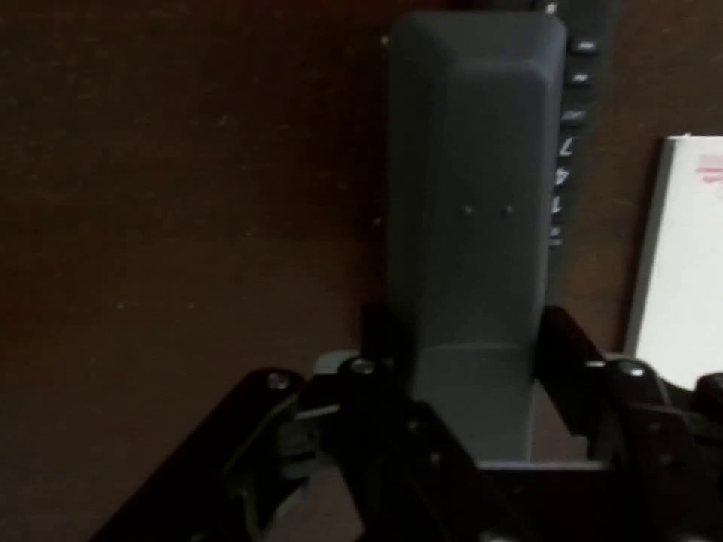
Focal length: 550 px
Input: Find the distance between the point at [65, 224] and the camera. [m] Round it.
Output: roughly 0.21 m
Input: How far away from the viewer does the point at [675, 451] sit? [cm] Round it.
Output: roughly 9 cm
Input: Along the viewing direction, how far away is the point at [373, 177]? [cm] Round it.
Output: roughly 22 cm
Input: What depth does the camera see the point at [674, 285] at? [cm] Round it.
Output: roughly 24 cm
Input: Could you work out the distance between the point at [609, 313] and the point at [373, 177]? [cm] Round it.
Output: roughly 12 cm
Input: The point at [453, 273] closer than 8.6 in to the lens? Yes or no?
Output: yes
